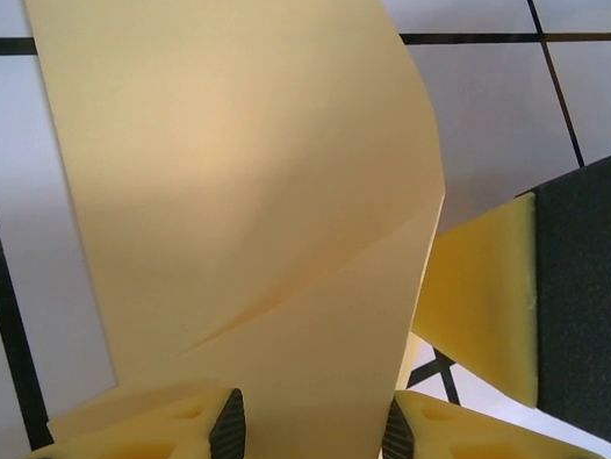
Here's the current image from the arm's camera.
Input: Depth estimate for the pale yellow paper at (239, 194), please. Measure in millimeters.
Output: about 114 mm
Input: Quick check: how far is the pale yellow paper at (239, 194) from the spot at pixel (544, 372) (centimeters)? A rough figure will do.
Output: about 8 cm
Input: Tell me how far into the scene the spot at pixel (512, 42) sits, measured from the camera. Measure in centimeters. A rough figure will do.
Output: about 18 cm
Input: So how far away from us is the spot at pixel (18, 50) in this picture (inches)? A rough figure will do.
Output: about 4 in
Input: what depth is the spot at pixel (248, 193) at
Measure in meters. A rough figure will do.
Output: about 0.11 m
